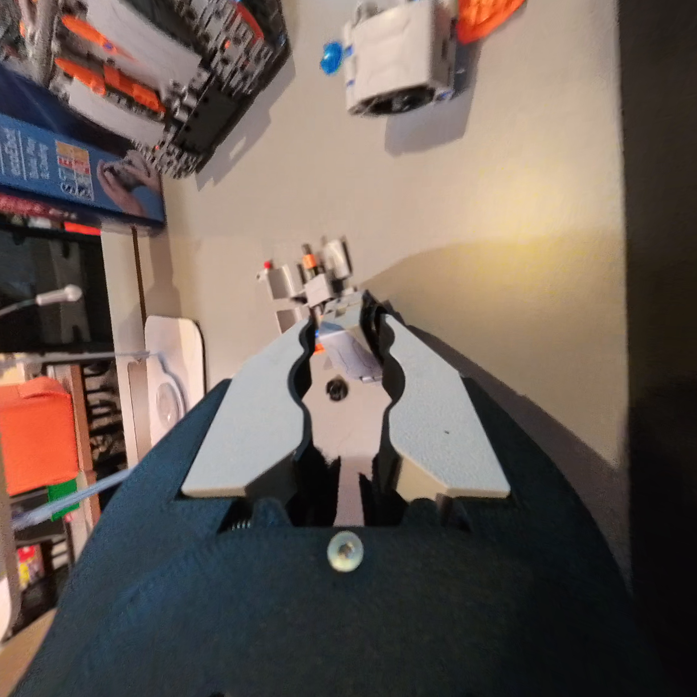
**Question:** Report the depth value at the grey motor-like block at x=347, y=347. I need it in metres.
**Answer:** 0.147 metres.

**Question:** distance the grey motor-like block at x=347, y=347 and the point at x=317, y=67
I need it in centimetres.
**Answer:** 18.6 centimetres.

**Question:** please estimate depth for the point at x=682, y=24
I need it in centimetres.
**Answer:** 8.3 centimetres.

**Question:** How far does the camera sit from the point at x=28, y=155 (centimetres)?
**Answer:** 26.0 centimetres.

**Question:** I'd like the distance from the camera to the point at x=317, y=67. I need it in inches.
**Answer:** 7.4 inches.

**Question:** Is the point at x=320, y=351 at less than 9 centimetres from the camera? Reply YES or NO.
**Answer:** NO.

